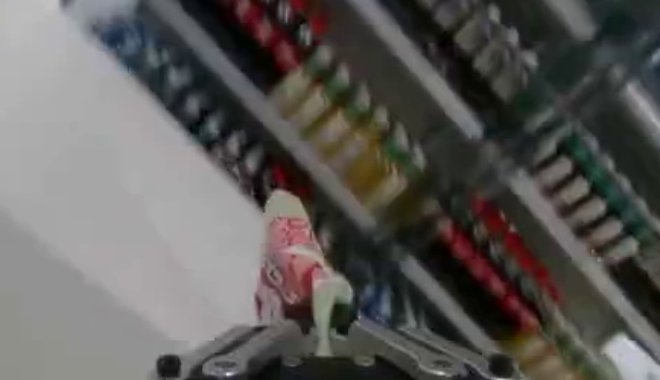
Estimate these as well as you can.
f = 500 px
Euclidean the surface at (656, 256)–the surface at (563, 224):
0.3 m.
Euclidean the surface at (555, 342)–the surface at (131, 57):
1.4 m.
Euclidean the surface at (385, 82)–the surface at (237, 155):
0.5 m.
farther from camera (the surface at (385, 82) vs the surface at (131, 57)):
The surface at (385, 82).
